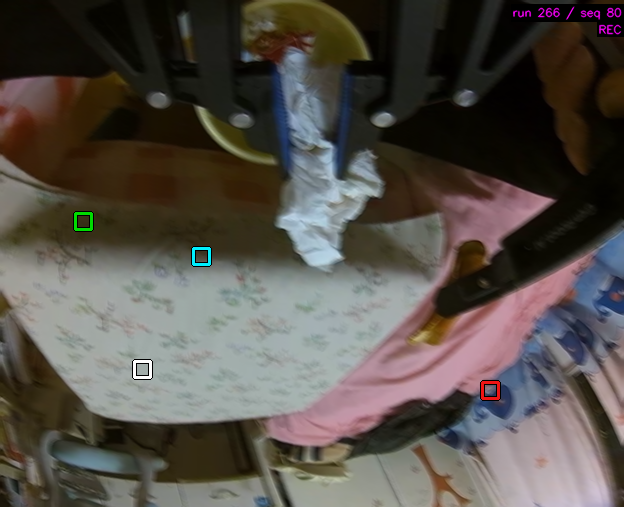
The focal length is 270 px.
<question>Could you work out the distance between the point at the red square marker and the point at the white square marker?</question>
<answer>163.5 cm</answer>
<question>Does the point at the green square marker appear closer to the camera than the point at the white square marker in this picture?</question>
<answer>Yes</answer>
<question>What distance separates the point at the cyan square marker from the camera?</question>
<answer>19.1 cm</answer>
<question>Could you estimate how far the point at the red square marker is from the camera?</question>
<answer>114.0 cm</answer>
